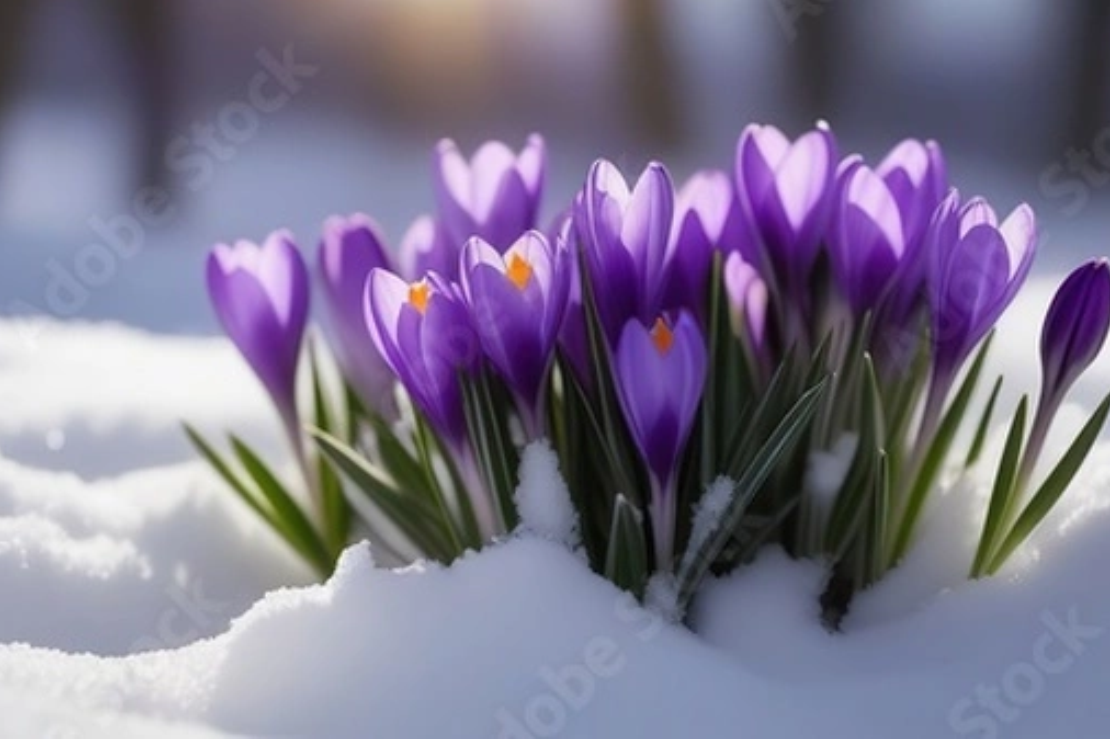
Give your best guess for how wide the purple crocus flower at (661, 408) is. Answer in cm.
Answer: 2.2 centimeters.
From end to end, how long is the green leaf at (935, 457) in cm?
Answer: 8.1 centimeters.
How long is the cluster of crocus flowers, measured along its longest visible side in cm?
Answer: 28.7 centimeters.
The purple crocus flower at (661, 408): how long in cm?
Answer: 7.4 centimeters.
